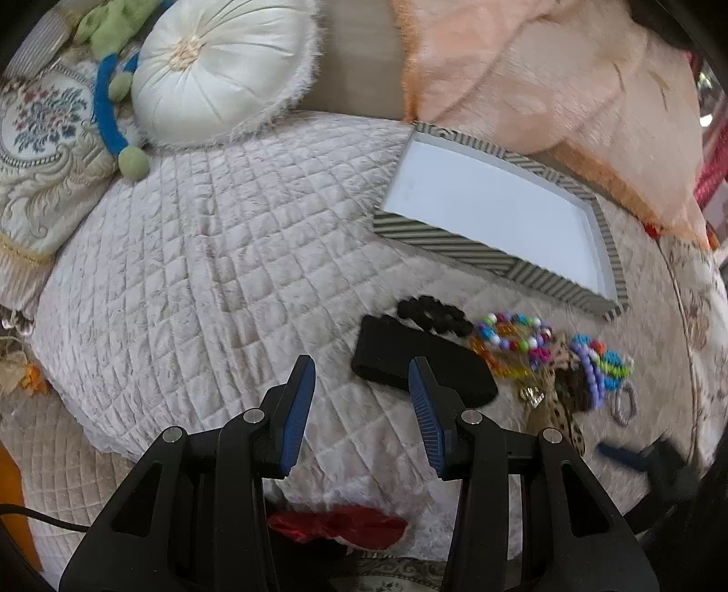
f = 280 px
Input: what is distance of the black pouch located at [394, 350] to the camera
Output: Relative to the camera, the black pouch located at [394, 350] sits at a depth of 193 mm.
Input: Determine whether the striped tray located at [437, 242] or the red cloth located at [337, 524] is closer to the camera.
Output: Out of the striped tray located at [437, 242] and the red cloth located at [337, 524], closest to the camera is the red cloth.
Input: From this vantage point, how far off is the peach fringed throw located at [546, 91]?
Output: The image puts the peach fringed throw located at [546, 91] at a depth of 293 mm.
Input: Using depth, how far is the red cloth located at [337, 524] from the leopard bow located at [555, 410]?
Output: The leopard bow located at [555, 410] lies at a distance from the red cloth located at [337, 524] of about 195 mm.
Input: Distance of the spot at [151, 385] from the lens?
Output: Seen from the camera, the spot at [151, 385] lies at a depth of 198 mm.
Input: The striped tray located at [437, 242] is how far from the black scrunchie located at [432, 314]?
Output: The vector from the black scrunchie located at [432, 314] to the striped tray located at [437, 242] has a length of 77 mm.
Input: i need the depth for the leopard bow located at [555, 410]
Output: From the viewpoint of this photo, the leopard bow located at [555, 410] is 177 mm away.
